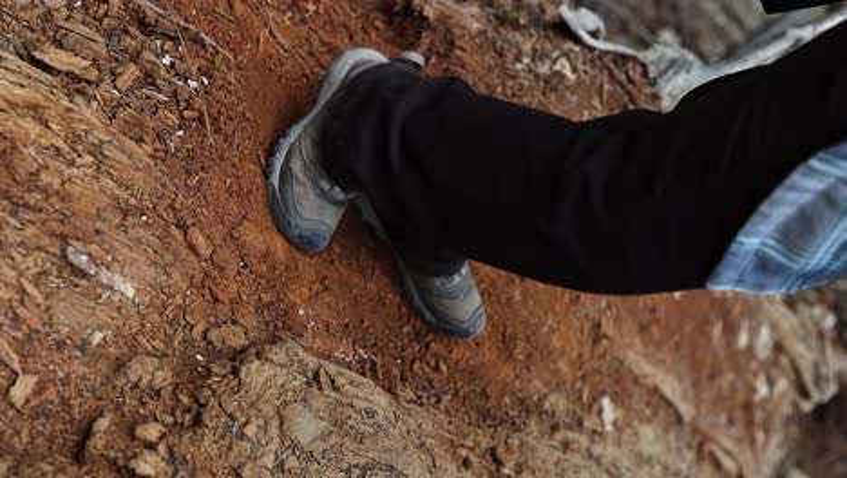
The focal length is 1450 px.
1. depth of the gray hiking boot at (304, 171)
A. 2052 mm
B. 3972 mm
A. 2052 mm
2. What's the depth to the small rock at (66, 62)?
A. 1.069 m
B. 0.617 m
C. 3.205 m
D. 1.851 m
D. 1.851 m
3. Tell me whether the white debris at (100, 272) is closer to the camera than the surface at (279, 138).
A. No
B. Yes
B. Yes
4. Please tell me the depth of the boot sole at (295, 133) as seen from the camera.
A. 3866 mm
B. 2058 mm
B. 2058 mm
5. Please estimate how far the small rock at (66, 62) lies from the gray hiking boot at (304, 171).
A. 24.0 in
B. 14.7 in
B. 14.7 in
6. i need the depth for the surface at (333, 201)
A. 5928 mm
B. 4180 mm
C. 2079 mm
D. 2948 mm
C. 2079 mm
